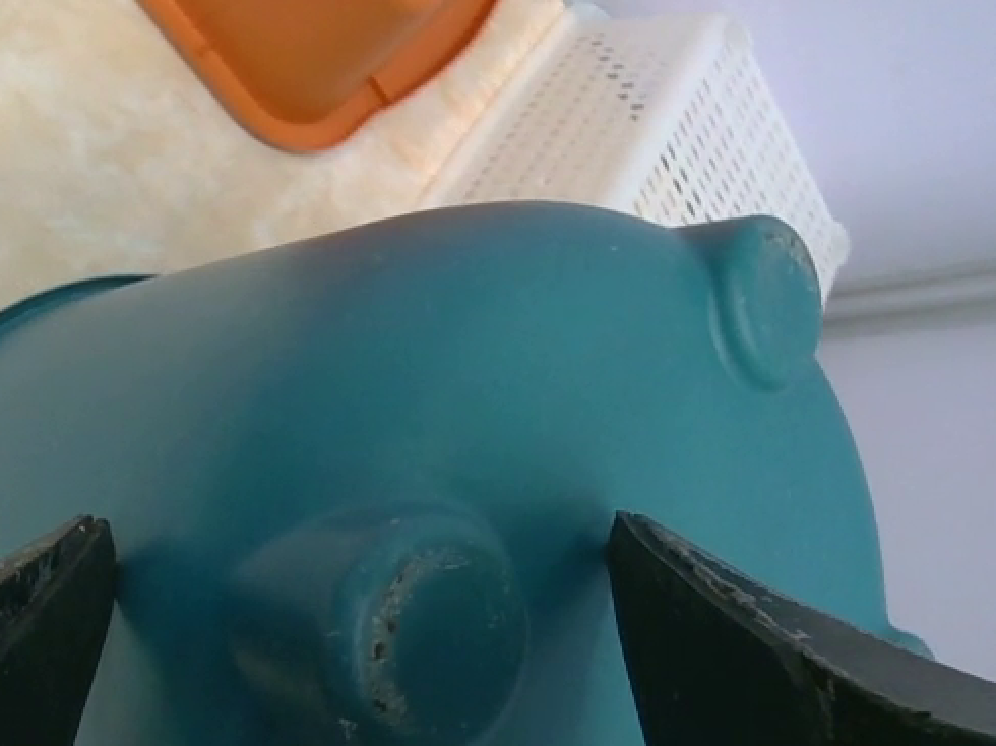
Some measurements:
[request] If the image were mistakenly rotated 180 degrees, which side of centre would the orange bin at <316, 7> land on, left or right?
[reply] right
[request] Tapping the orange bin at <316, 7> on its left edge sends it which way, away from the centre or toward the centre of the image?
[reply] toward the centre
